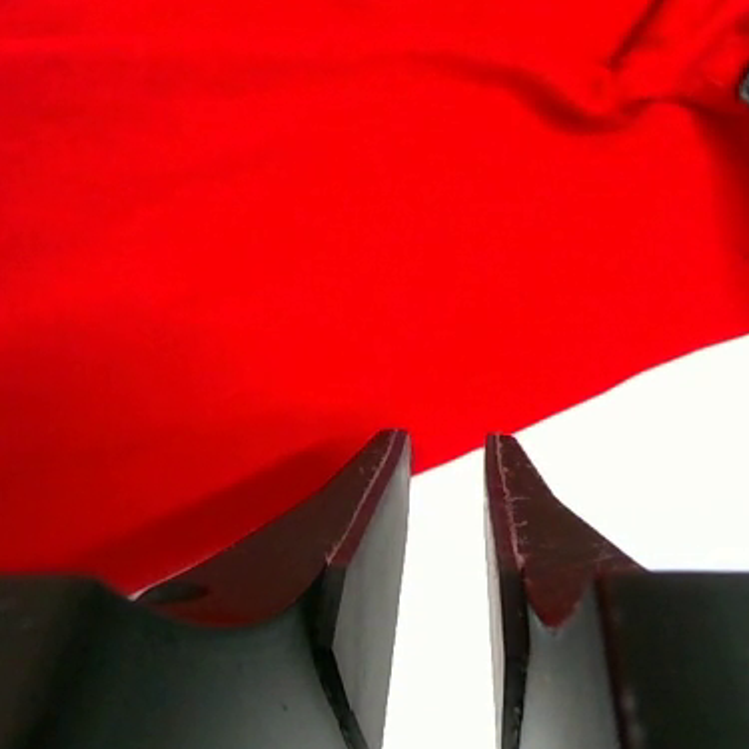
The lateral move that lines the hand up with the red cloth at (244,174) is 4 centimeters left.
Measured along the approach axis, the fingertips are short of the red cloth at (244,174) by 5 centimeters.
